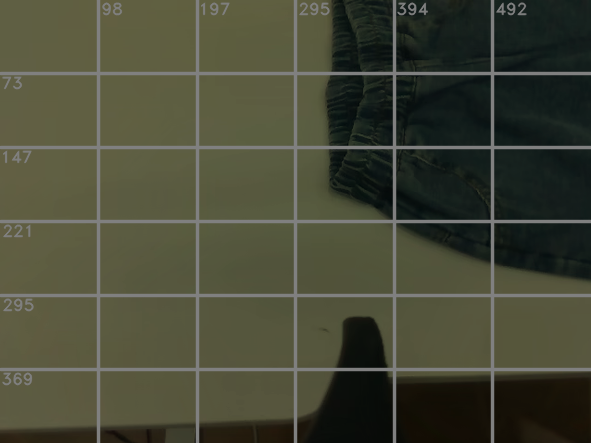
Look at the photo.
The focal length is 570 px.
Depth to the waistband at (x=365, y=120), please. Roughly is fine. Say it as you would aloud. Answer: forty-five centimetres
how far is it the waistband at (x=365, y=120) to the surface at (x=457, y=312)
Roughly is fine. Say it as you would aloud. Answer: sixteen centimetres
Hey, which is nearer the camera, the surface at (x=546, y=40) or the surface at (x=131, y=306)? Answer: the surface at (x=131, y=306)
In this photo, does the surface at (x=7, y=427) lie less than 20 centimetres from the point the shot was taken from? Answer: nope
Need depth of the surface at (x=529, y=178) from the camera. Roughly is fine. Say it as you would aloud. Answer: forty-three centimetres
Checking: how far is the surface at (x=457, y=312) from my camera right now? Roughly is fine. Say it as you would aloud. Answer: forty centimetres
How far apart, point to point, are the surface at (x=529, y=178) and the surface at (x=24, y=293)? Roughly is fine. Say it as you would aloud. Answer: thirty-eight centimetres
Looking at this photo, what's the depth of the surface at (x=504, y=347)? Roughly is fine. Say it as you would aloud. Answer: thirty-nine centimetres
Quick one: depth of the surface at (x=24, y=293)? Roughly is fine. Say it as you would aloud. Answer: forty-one centimetres
